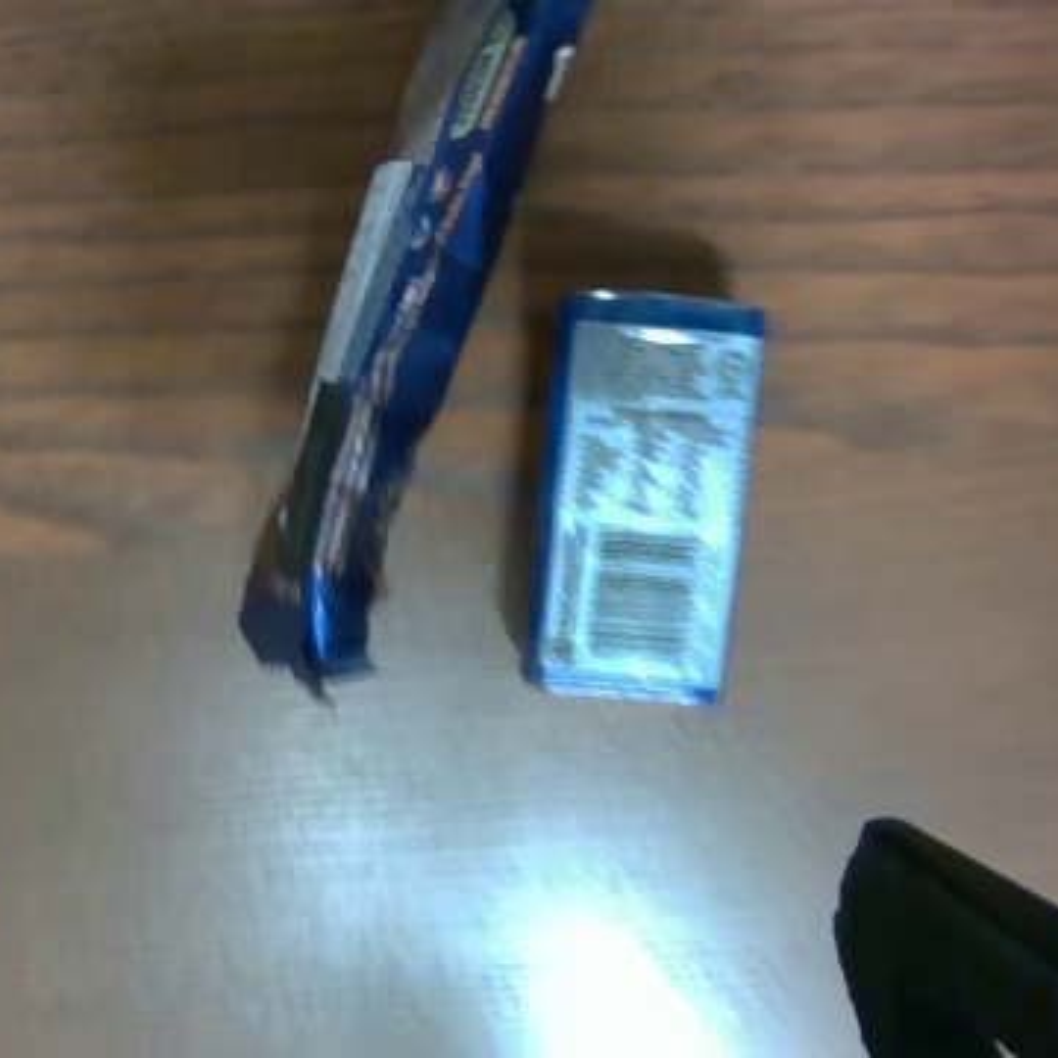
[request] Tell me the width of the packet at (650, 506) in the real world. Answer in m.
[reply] 0.038 m
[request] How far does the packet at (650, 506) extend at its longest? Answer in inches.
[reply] 3.0 in
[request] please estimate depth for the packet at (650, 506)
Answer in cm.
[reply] 18.1 cm
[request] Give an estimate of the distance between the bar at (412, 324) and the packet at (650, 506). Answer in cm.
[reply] 5.7 cm
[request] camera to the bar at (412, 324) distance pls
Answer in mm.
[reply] 175 mm
